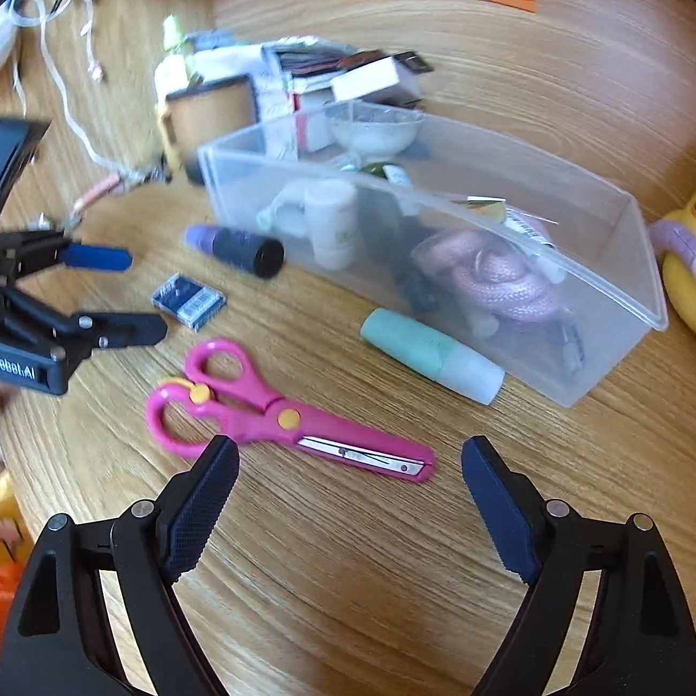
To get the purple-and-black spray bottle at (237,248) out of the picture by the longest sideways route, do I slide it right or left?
right
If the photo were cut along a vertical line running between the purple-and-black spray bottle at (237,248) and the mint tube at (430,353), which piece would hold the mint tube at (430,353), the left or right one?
right
